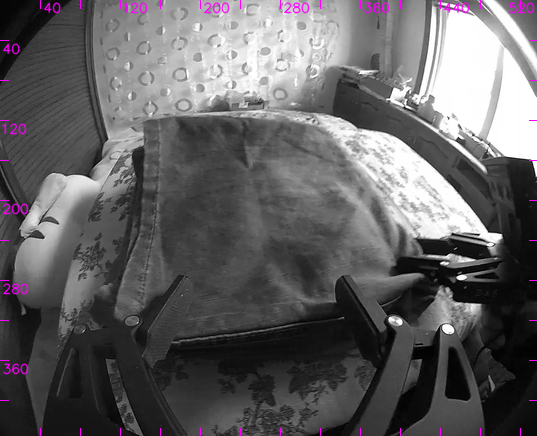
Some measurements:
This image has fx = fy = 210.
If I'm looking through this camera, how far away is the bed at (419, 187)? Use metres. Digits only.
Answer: 0.297
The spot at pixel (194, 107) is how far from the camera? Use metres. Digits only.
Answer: 1.609
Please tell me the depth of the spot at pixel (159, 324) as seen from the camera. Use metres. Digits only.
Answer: 0.070
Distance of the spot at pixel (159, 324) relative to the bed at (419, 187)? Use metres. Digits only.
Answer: 0.413
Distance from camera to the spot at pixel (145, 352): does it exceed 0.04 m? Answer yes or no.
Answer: Yes
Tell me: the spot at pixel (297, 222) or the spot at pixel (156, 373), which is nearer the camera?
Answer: spot at pixel (156, 373)
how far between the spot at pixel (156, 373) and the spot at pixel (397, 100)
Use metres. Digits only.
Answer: 2.003
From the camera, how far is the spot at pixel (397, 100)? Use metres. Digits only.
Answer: 1.229
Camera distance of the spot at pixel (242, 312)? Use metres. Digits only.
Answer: 0.117
